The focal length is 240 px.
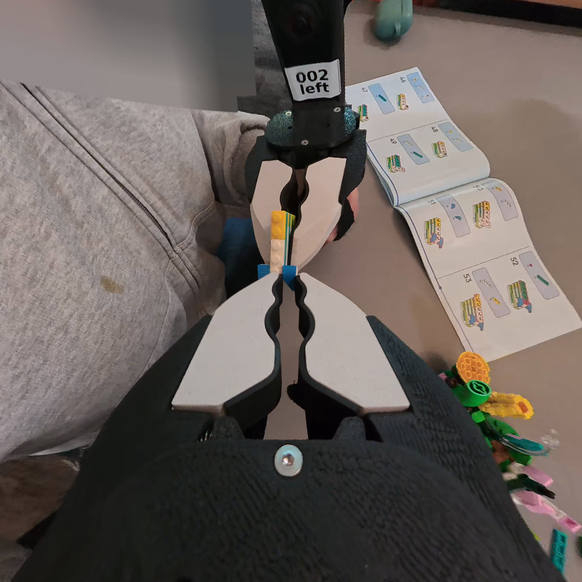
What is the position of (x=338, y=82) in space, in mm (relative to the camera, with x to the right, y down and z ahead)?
(35, -155, 182)

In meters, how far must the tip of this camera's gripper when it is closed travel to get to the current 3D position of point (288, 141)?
0.12

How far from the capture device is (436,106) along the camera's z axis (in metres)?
0.33

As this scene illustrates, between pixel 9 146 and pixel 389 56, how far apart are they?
1.501 ft

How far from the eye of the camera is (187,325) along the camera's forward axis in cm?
28.1

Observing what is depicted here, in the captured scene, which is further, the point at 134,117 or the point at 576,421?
the point at 576,421

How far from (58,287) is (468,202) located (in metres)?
0.37

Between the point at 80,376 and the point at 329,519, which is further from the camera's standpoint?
the point at 80,376

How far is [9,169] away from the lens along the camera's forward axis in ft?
0.39

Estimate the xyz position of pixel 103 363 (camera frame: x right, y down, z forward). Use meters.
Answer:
(-0.127, 0.049, 0.166)

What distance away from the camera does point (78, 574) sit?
1.46 inches

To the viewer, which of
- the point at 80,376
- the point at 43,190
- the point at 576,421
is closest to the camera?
the point at 43,190

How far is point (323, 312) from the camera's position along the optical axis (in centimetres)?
9.7

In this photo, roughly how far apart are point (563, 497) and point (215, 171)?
46.3cm

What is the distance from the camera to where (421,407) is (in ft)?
0.21

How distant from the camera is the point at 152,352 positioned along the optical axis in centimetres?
20.4

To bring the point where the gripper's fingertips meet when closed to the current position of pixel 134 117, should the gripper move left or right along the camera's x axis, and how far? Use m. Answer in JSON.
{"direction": "left", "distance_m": 0.114}

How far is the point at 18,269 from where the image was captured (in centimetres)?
12.3

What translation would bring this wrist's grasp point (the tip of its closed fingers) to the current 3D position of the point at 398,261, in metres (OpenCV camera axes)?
(0.123, -0.025, 0.132)

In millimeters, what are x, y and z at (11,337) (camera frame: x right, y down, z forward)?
(-140, 23, 122)

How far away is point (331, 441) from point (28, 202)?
0.589ft

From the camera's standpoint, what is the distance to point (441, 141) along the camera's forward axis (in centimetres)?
31.0

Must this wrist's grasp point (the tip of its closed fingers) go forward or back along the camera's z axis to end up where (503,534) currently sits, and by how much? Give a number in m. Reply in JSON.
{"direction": "back", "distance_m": 0.102}

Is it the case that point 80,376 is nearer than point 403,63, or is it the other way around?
point 80,376

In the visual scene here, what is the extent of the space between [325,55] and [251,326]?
0.615 ft

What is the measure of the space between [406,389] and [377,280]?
0.712 feet

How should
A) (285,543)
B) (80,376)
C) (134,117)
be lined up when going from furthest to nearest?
(134,117) → (80,376) → (285,543)
